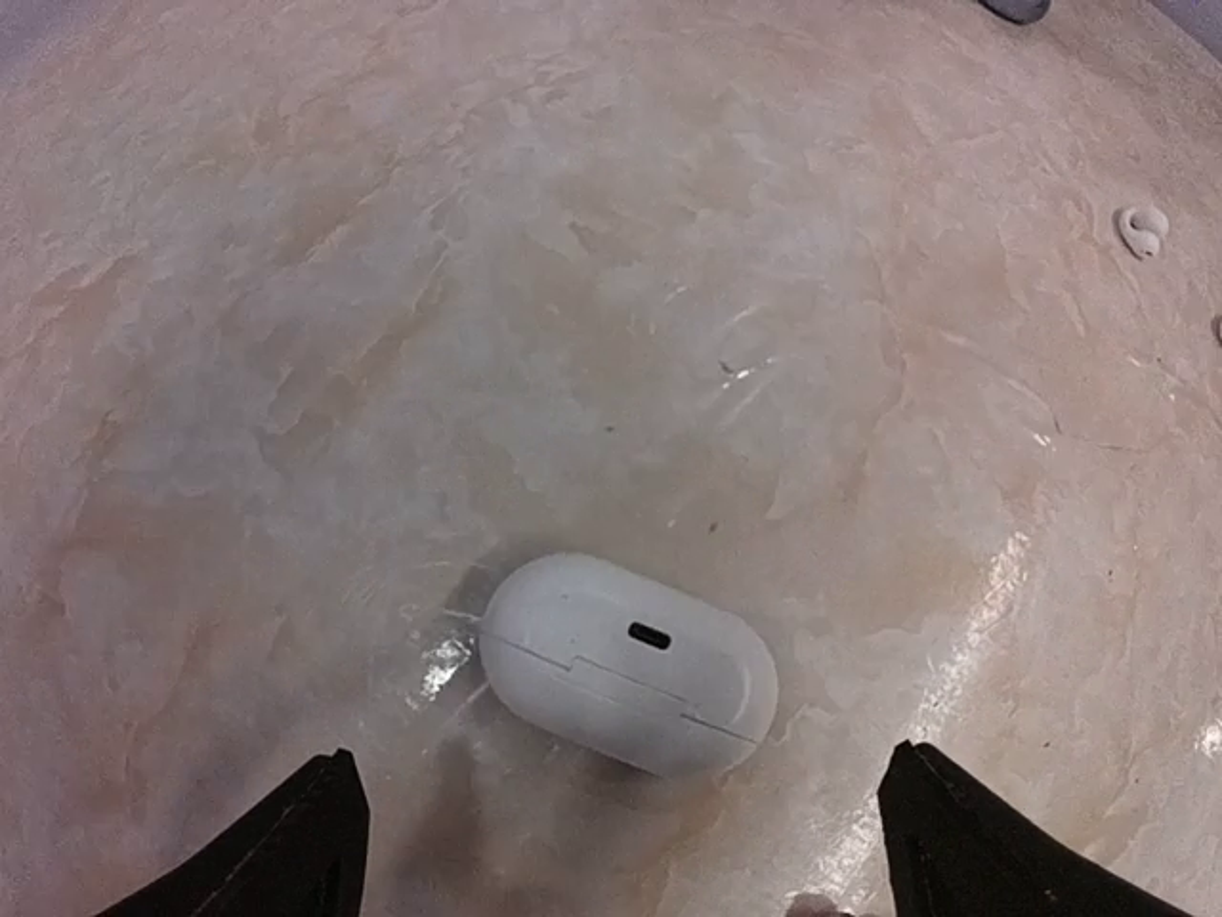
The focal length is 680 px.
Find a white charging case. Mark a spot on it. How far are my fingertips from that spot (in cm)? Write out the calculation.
Where the fingertips would meet: pixel (621, 793), depth ≈ 9.4 cm
White charging case: pixel (613, 660), depth ≈ 13.4 cm
Forward = object depth − fingertip depth = 13.4 − 9.4 = 4.0 cm
Right of the fingertips ≈ -0.1 cm
Down from the fingertips ≈ -1.0 cm
Distance = √(forward² + right² + down²) = √(4.0² + (-0.1)² + (-1.0)²) = 4.1 cm
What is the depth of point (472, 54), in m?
0.223
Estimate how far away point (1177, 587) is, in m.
0.172
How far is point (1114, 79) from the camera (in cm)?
27.0
